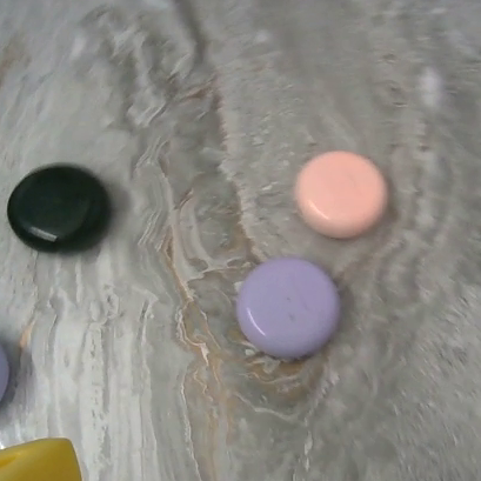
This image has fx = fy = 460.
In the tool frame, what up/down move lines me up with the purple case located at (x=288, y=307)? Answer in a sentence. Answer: The TCP, moving up or down in the tool frame to center on the purple case located at (x=288, y=307), needs to go 32 mm down.
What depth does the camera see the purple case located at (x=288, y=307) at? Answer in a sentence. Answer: Relative to the camera, the purple case located at (x=288, y=307) sits at a depth of 217 mm.
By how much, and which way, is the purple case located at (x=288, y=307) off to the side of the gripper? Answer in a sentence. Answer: For the fingers to line up with the purple case located at (x=288, y=307), the hand should shift 5 mm to the left.
